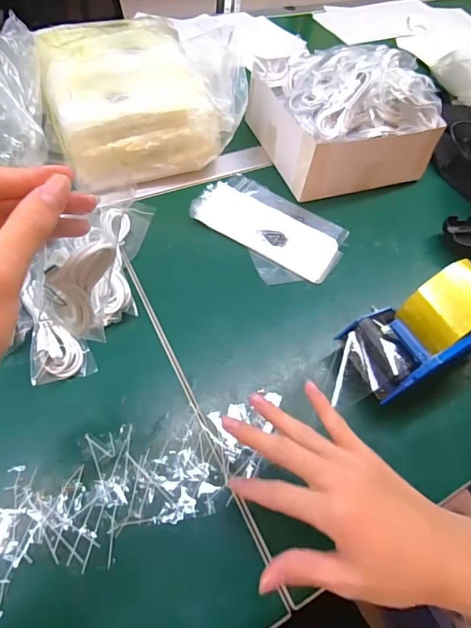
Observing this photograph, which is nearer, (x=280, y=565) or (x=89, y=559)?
(x=280, y=565)

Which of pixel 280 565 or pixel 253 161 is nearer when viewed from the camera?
pixel 280 565

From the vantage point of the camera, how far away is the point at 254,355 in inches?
17.12

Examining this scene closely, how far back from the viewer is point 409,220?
0.562m

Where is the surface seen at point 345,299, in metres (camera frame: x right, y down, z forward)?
(0.124, -0.019, 0.481)

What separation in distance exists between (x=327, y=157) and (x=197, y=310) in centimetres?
24.7

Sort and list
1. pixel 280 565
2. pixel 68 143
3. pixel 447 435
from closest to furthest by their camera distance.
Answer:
1. pixel 280 565
2. pixel 447 435
3. pixel 68 143

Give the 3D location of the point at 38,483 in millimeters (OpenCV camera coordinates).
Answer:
(-156, 132, 354)

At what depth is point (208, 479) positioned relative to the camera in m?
0.370

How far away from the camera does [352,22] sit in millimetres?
898

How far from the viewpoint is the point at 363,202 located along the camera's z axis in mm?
581

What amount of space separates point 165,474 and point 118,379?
3.84 inches

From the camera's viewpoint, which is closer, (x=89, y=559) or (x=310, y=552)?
(x=310, y=552)

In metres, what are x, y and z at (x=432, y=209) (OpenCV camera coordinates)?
(0.270, -0.145, 0.570)

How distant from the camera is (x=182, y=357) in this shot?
1.398ft

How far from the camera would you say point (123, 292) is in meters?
0.424

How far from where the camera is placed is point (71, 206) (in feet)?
0.727

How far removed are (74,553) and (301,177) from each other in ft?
1.488

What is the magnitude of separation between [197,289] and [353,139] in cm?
26.4

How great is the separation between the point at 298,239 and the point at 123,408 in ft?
0.909

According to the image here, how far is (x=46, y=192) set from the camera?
205mm

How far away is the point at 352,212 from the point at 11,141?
1.380 ft

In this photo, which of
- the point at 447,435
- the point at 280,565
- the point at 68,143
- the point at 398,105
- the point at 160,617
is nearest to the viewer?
the point at 280,565
